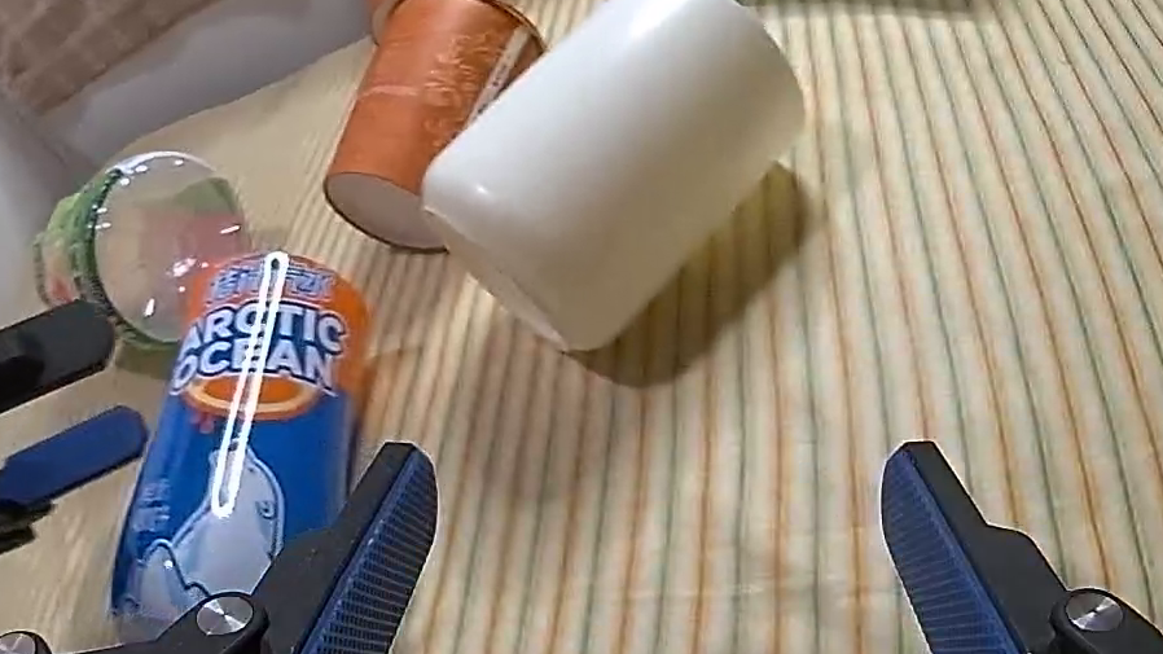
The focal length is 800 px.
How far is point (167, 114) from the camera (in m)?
0.55
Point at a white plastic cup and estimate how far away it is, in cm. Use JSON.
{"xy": [635, 136], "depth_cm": 19.9}
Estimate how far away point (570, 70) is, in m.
0.21
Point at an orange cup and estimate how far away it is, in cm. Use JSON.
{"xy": [455, 42], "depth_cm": 27.9}
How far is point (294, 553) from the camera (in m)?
0.09
